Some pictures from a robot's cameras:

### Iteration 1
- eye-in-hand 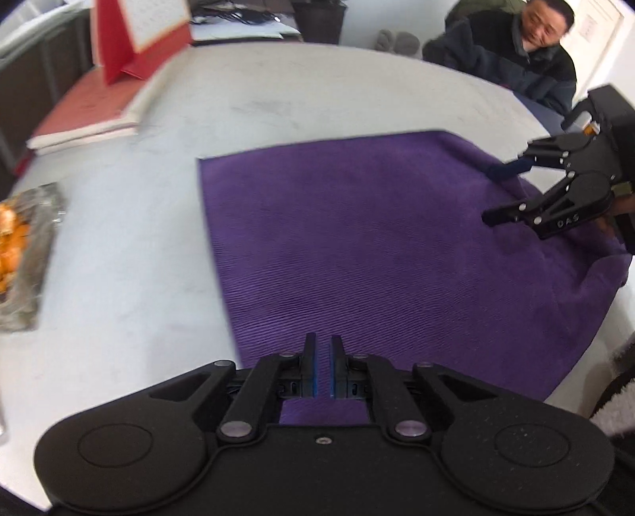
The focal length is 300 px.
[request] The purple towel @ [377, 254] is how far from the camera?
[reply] Around 0.222 m
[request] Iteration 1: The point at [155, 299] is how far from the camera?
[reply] Around 0.181 m
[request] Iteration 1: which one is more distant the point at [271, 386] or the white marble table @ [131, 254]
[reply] The white marble table @ [131, 254]

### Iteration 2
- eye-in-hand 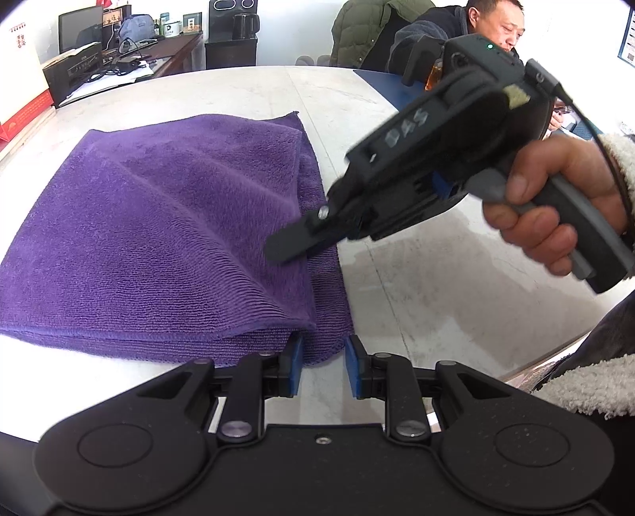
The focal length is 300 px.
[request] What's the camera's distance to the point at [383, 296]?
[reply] Around 0.176 m
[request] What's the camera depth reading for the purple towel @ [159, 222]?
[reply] Around 0.168 m
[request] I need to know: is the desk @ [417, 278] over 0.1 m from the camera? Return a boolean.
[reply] True

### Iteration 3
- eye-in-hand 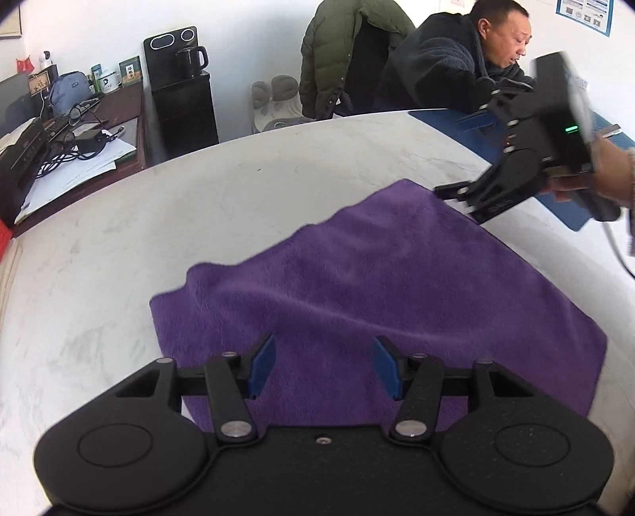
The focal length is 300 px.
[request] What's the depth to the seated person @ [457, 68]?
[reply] Around 0.518 m

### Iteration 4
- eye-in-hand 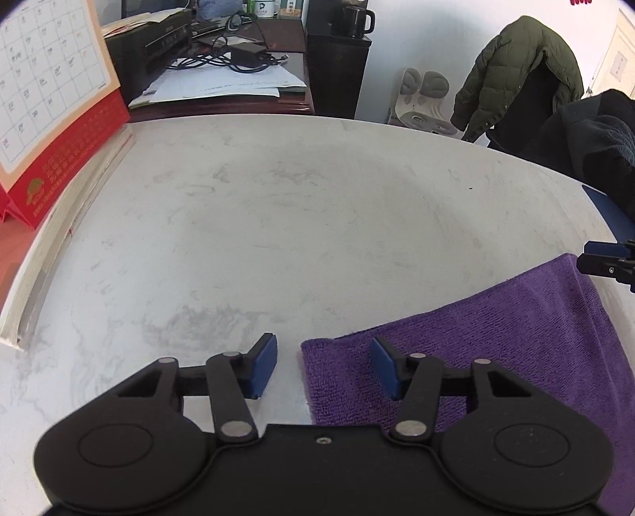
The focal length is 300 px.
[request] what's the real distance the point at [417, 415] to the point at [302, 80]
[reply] Around 0.551 m
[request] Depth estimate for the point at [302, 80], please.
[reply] Around 0.456 m
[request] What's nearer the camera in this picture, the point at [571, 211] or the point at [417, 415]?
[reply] The point at [417, 415]
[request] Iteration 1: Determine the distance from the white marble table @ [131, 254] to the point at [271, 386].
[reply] Around 0.180 m
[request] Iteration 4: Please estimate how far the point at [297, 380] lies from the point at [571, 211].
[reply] Around 0.437 m
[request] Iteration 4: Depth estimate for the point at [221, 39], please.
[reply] Around 0.613 m
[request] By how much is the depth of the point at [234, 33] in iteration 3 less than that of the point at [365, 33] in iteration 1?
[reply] 0.206 m
